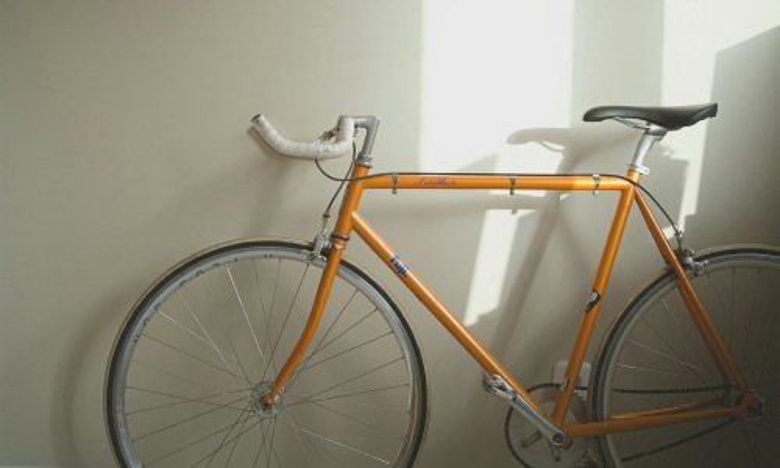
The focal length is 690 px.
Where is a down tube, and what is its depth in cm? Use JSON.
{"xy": [439, 308], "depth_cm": 137.1}
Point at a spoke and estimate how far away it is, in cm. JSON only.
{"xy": [347, 395], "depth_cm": 160.9}
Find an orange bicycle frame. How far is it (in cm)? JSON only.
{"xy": [593, 306], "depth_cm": 140.2}
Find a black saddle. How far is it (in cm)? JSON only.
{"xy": [655, 114], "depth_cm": 136.8}
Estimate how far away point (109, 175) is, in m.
1.545
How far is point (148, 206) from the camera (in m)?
1.550
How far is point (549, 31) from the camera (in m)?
1.495
